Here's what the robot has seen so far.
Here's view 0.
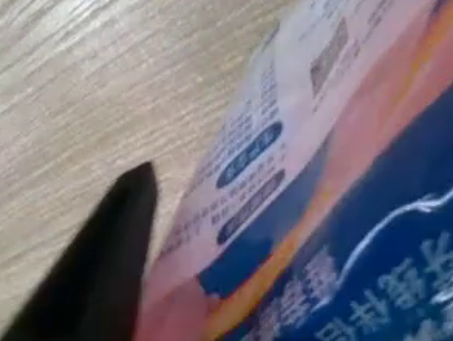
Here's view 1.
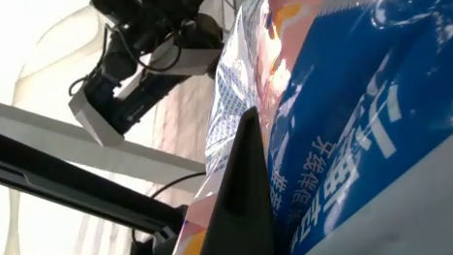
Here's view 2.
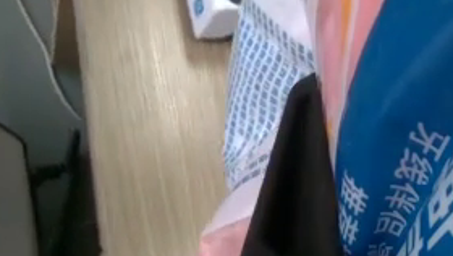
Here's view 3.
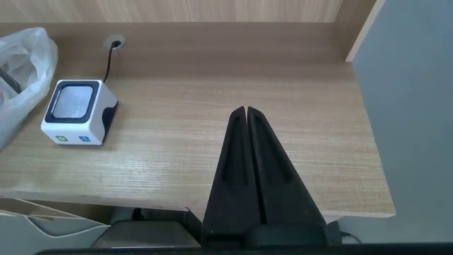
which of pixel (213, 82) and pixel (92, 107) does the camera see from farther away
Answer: It's pixel (213, 82).
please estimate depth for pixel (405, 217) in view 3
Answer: 1016 millimeters or so.
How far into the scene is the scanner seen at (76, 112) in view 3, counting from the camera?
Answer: It's about 416 millimeters away.
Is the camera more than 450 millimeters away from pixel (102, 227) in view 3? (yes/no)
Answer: yes
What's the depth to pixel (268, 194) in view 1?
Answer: 79 millimeters.
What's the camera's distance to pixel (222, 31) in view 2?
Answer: About 490 millimeters from the camera.
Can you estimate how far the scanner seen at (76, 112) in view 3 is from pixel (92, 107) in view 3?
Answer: Estimated: 28 millimeters.
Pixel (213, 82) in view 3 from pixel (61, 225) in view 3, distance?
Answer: Looks like 1050 millimeters.
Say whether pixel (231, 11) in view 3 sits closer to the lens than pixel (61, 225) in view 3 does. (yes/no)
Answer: yes
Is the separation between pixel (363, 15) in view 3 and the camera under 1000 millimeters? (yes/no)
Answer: yes
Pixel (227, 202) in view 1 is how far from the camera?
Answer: About 79 millimeters from the camera.
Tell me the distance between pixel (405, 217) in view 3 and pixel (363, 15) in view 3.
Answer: 974 millimeters or so.
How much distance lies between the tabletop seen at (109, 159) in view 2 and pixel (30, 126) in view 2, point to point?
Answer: About 784 millimeters apart.
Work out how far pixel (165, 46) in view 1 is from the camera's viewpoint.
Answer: Depth: 442 millimeters.
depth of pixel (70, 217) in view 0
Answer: Maybe 240 millimeters.
